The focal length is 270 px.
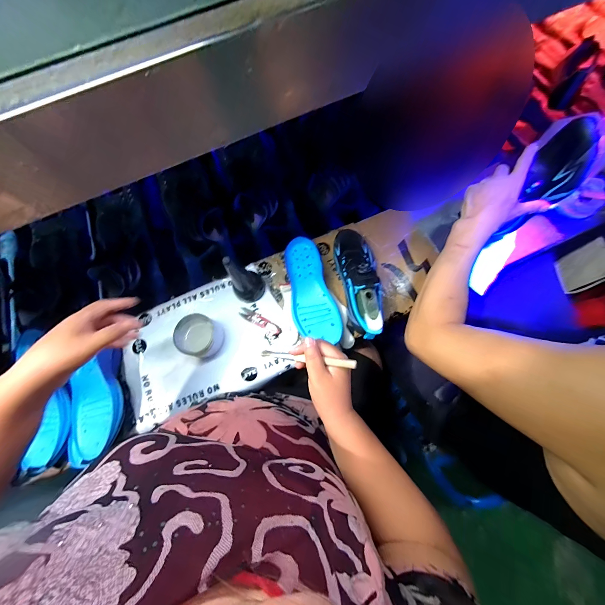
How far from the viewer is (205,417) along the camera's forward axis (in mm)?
393

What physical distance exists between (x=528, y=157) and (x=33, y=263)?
1129 mm

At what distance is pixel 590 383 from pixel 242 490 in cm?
33.4

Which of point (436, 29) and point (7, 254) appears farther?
point (7, 254)

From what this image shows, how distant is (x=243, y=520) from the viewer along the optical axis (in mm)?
215

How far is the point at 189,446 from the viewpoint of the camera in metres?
0.278

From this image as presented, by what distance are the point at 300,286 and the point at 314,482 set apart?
37.1 cm

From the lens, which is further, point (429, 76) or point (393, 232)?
point (429, 76)

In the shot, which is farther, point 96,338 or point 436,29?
point 436,29

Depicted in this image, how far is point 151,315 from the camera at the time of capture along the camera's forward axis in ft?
1.970

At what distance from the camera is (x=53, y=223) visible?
0.708 metres

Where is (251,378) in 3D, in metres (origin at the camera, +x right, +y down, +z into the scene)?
(-0.104, 0.154, 0.544)

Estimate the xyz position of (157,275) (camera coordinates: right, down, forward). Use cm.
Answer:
(-37.6, -7.0, 69.4)

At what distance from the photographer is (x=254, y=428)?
37.6 cm

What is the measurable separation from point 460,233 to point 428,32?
0.562m

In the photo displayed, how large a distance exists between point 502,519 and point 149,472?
1379 millimetres

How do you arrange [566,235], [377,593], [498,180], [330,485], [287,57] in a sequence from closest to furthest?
[377,593], [330,485], [498,180], [566,235], [287,57]

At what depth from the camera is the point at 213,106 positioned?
672mm

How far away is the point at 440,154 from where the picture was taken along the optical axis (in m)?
0.779

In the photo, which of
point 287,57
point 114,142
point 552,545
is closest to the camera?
point 114,142

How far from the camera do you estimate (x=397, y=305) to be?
22.53 inches

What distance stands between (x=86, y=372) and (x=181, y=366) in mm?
176

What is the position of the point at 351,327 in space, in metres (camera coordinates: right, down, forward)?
(0.101, 0.053, 0.557)
